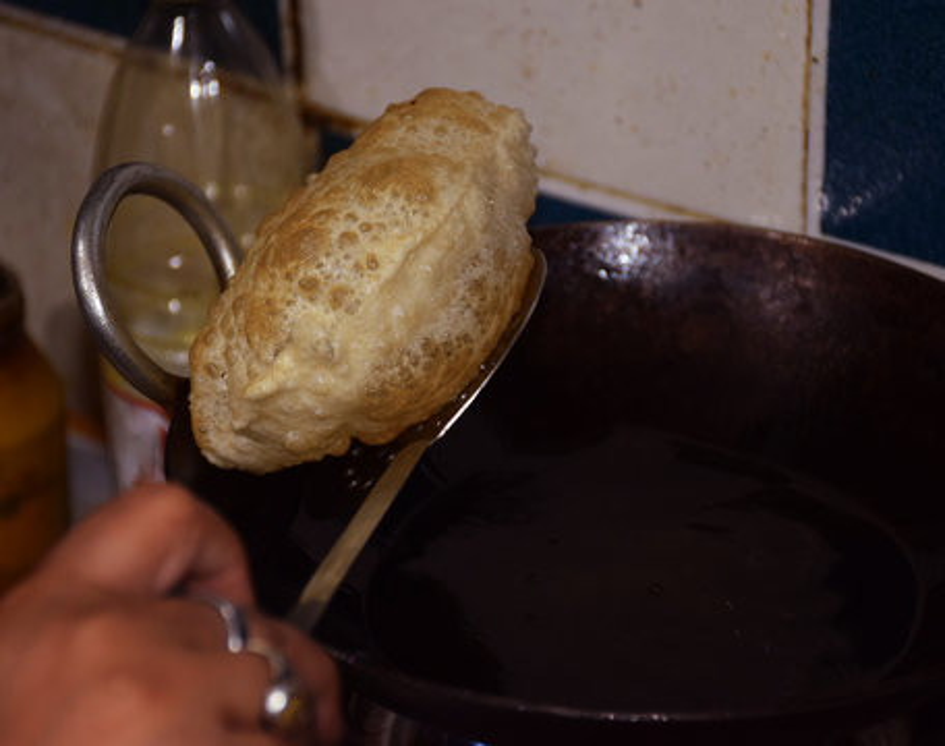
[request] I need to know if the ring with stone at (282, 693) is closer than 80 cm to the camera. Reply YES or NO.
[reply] YES
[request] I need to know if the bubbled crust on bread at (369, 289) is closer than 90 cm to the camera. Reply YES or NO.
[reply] YES
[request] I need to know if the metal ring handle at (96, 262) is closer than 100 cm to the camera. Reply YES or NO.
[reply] YES
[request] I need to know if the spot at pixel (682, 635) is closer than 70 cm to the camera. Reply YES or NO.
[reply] YES
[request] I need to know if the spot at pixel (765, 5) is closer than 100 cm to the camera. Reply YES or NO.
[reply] YES
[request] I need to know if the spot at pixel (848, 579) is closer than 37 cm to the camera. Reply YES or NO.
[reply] NO
